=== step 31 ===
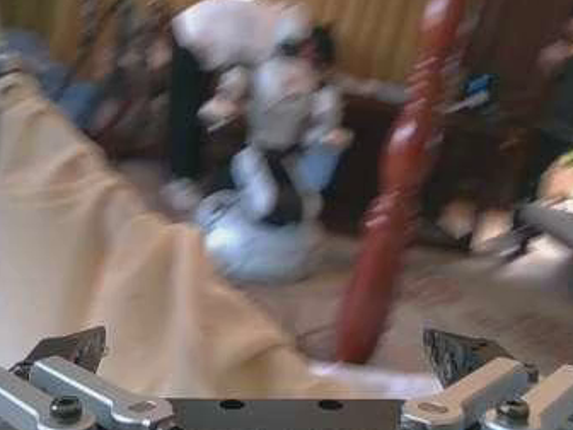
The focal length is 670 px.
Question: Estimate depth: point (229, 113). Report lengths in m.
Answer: About 2.85 metres

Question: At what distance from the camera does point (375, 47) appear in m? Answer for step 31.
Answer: About 5.51 metres

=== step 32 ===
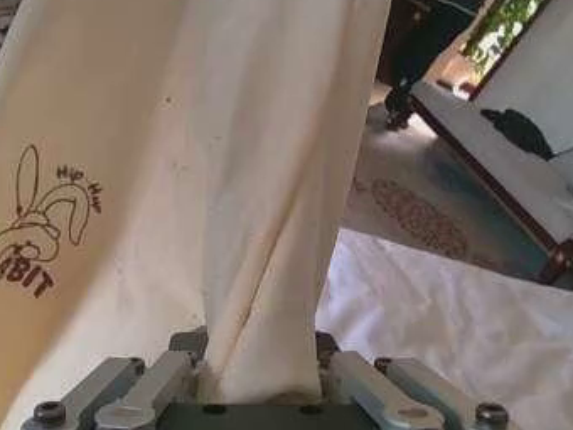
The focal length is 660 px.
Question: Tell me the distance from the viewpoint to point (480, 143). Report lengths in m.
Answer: About 3.77 metres

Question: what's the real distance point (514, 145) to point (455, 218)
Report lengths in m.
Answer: About 0.72 metres

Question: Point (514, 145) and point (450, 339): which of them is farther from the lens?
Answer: Point (514, 145)

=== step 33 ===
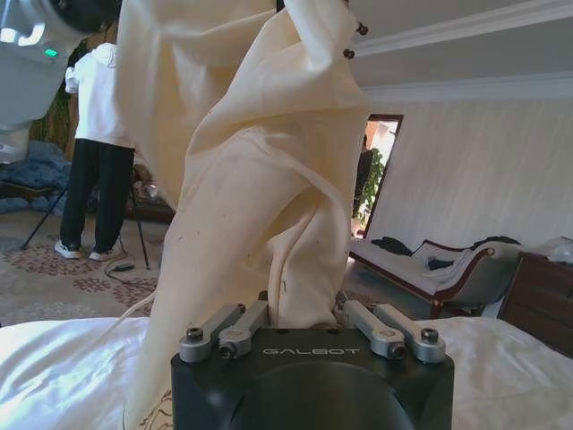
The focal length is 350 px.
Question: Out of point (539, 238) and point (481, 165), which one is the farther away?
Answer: Point (481, 165)

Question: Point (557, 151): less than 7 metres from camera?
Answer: Yes

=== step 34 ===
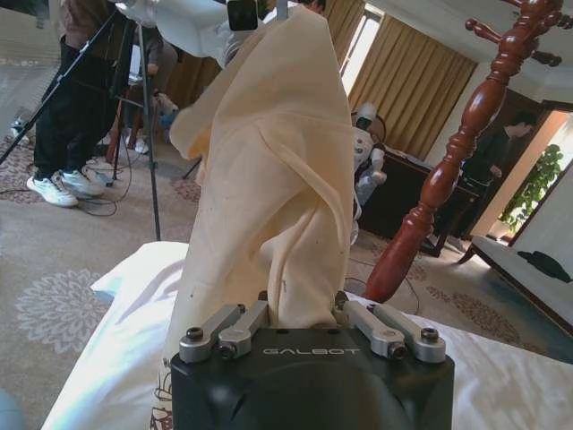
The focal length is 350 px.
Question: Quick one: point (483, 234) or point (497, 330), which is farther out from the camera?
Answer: Point (483, 234)

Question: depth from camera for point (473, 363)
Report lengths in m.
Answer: About 0.84 metres

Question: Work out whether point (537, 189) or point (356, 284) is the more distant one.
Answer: Point (537, 189)

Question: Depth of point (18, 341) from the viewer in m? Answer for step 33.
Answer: About 0.63 metres

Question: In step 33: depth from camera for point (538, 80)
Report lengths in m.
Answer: About 3.30 metres

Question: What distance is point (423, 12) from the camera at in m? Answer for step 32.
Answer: About 3.81 metres

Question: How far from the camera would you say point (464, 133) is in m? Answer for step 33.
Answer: About 3.89 metres

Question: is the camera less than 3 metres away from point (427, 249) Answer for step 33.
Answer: No

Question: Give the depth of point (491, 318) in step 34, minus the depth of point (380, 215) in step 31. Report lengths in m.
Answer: 1.68 metres

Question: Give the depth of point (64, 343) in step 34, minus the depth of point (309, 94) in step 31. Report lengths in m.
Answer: -1.90 metres

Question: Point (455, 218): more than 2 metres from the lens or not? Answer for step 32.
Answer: Yes

